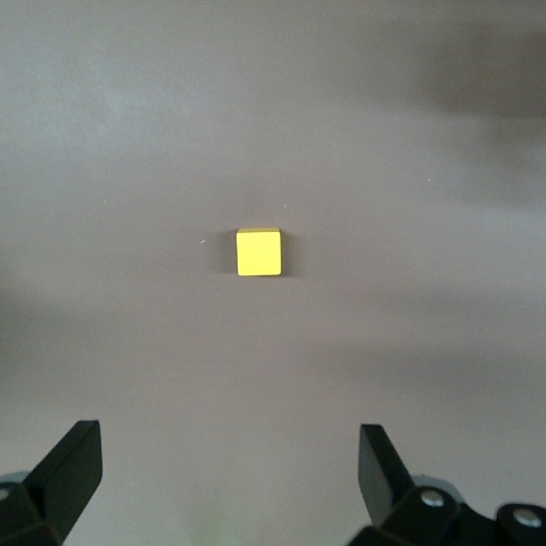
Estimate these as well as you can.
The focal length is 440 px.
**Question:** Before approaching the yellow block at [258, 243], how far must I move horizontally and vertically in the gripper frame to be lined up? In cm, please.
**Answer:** Shift 0.9 centimeters to the right and 5.5 centimeters up.

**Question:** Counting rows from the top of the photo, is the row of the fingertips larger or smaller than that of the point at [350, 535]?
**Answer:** The row number is smaller for the fingertips.

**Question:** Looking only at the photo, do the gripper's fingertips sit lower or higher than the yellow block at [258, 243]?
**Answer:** The gripper's fingertips are lower in the photo.

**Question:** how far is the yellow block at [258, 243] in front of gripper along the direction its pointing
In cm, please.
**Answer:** 34.7 centimeters in the pointing direction.

